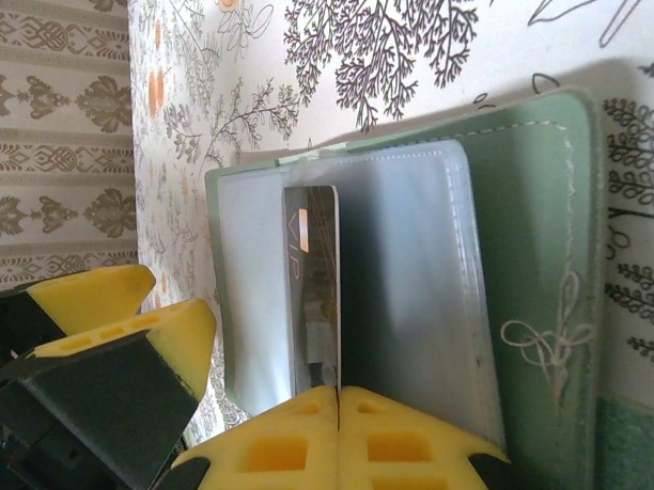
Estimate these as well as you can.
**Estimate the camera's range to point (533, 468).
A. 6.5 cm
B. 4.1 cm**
A.

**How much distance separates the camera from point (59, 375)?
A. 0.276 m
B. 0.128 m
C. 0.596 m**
B.

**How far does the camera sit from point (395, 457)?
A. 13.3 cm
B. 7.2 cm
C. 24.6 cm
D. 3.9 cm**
B.

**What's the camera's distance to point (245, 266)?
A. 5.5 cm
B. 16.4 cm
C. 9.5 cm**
B.

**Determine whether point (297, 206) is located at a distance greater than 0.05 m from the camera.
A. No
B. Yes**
B.

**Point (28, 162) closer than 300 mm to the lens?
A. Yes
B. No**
B.

